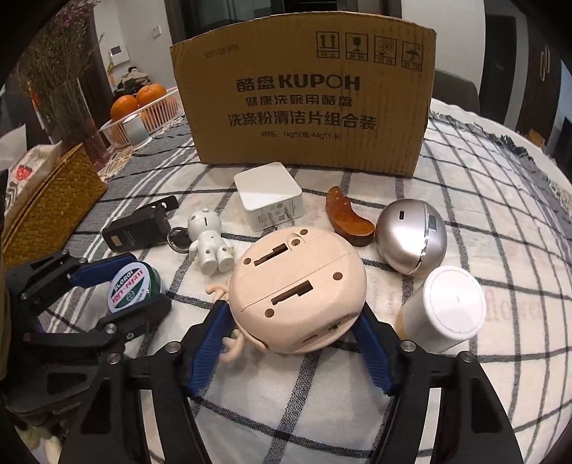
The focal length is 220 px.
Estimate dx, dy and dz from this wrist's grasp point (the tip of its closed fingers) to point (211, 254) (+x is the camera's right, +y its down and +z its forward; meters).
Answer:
(-0.050, -0.031, 0.005)

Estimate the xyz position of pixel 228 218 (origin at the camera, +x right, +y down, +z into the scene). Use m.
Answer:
(-0.051, -0.022, 0.179)

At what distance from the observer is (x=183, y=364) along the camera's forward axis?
6.6 cm

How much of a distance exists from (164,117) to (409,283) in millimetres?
568

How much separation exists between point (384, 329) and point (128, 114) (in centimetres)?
57.6

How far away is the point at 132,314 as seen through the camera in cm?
10.0

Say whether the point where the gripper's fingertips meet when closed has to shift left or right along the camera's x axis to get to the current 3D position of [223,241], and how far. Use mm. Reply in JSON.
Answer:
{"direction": "left", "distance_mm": 46}

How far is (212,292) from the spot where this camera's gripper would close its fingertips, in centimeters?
5.0

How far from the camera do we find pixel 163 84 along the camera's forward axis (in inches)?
48.54

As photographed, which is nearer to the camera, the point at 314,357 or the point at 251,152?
the point at 314,357

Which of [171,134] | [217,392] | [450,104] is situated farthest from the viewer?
[450,104]

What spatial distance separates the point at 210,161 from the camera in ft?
0.740

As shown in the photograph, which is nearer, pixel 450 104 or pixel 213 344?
pixel 213 344

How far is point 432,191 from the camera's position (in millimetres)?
180

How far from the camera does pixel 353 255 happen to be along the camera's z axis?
100 mm

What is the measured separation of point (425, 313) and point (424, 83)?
164 mm

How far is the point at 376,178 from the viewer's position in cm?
19.5

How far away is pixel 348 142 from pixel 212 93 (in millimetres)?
133

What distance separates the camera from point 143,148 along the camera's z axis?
0.320 metres

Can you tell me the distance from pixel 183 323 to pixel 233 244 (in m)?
0.069

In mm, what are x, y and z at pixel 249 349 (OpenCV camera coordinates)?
(-22, 59, 113)

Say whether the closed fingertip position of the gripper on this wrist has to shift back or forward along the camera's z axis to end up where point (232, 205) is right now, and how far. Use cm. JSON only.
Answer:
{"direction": "forward", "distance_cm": 6.0}

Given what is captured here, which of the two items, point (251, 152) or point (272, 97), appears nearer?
point (272, 97)

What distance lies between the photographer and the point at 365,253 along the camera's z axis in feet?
0.475

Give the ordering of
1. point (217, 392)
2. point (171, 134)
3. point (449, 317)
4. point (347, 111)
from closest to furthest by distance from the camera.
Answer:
point (449, 317)
point (217, 392)
point (347, 111)
point (171, 134)

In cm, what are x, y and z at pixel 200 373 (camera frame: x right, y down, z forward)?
(-3.3, 4.8, 6.8)

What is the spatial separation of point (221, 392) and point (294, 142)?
8.03 inches
